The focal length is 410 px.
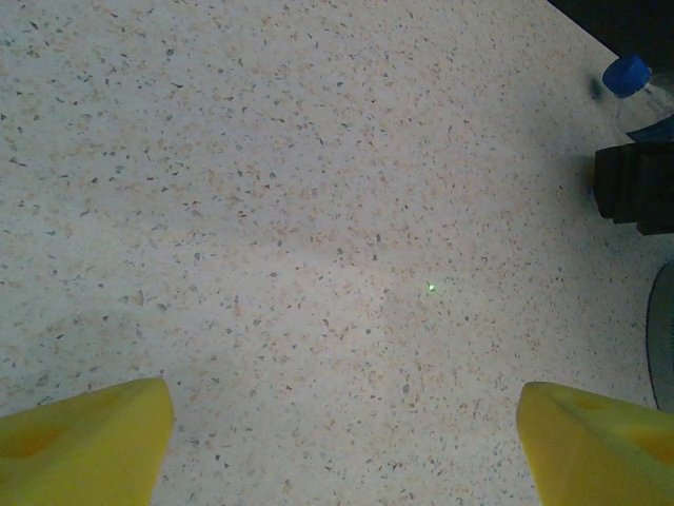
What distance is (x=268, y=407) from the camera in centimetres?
18.5

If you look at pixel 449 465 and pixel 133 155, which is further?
pixel 449 465

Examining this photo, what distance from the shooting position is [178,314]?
0.566ft

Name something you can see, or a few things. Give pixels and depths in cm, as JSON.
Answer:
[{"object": "blue cap", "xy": [628, 75], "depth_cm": 35.2}]

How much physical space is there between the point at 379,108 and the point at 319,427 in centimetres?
18.2

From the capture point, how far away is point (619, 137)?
0.400 metres

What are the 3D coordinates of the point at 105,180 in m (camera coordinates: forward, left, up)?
(0.167, 0.095, 0.029)

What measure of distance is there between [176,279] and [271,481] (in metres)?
0.098

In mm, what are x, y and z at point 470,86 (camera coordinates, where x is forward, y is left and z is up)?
(296, -97, 120)

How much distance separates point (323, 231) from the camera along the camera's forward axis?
0.703 ft

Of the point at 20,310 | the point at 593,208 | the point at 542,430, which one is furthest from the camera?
the point at 593,208

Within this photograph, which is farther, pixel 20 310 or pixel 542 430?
pixel 20 310

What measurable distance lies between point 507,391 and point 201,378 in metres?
0.192

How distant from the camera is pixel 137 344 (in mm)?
163

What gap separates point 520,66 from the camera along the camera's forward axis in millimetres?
333

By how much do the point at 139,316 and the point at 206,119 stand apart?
0.095m

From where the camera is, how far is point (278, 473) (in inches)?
7.15

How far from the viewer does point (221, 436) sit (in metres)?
0.173
